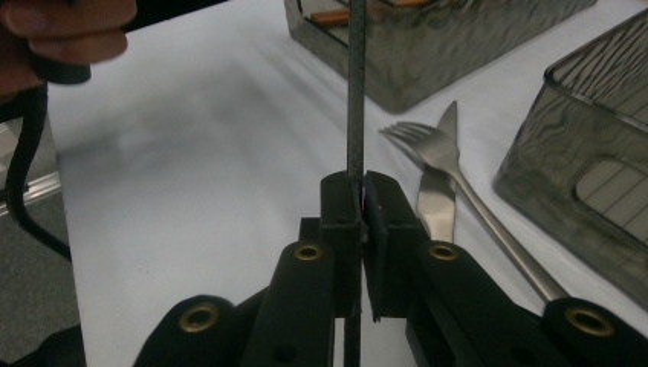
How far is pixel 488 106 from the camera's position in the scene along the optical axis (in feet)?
0.772

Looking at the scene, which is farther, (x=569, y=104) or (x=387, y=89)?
(x=387, y=89)

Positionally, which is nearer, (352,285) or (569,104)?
(352,285)

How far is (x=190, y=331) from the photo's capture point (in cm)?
5.3

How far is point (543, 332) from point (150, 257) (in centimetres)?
18.5

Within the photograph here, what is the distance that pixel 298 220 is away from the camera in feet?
0.624

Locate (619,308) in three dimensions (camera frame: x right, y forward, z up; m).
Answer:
(0.135, 0.150, -0.057)

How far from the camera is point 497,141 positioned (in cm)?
21.5

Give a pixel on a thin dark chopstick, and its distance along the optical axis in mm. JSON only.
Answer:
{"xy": [355, 92], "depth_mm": 102}

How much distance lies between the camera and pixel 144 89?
278 mm

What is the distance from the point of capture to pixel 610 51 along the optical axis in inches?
6.59

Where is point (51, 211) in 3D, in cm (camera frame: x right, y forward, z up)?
(-84.0, 101.6, -8.9)

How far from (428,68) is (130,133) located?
0.219 m

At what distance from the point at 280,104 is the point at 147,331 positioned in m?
0.170

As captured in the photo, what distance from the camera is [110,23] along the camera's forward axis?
15.9 centimetres

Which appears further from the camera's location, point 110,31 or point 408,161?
point 408,161

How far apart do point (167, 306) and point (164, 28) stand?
0.294 metres

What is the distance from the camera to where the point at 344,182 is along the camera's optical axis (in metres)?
0.099
